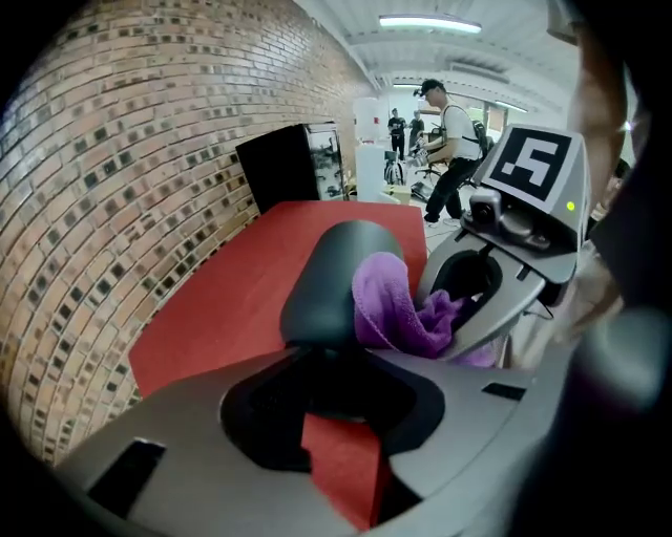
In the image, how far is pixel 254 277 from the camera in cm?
34.6

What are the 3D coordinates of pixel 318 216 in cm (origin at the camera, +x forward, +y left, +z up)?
(52.1, 4.1, 15.5)

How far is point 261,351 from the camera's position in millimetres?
218

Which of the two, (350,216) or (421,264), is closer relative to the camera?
(421,264)

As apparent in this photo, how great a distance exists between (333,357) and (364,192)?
174.0 centimetres

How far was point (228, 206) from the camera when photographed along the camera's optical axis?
69.2cm

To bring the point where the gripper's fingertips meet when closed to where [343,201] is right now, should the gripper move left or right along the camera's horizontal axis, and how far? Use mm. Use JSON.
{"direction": "right", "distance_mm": 43}

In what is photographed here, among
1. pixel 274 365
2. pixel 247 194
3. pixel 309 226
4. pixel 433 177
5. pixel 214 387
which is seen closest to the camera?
pixel 214 387

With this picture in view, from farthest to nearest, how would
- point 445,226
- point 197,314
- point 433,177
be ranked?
point 433,177 → point 445,226 → point 197,314

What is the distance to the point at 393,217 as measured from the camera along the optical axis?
46.0 cm

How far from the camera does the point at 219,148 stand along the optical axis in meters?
0.56

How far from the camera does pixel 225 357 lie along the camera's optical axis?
0.698 ft

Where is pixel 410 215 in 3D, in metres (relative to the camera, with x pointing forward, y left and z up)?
(0.464, -0.254, 0.150)

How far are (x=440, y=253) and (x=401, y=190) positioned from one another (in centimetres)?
235.6

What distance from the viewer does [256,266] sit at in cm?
37.2

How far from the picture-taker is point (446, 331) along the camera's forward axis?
0.293 feet

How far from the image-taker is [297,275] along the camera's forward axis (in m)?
0.33

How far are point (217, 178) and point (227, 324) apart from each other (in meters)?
0.70

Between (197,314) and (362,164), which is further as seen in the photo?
(362,164)

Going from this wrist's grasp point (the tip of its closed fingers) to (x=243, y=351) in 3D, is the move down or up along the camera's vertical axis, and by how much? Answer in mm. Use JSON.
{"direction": "down", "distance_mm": 94}

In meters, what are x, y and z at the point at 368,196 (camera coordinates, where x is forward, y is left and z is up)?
(1.610, -0.402, 0.710)

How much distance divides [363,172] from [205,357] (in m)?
1.73

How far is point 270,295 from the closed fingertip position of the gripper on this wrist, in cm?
23.1

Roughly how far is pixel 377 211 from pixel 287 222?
30.6 centimetres

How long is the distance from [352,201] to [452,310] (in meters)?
0.55

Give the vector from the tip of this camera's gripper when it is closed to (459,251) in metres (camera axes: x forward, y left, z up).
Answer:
(0.006, -0.105, 0.063)

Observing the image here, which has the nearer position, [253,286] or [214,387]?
[214,387]
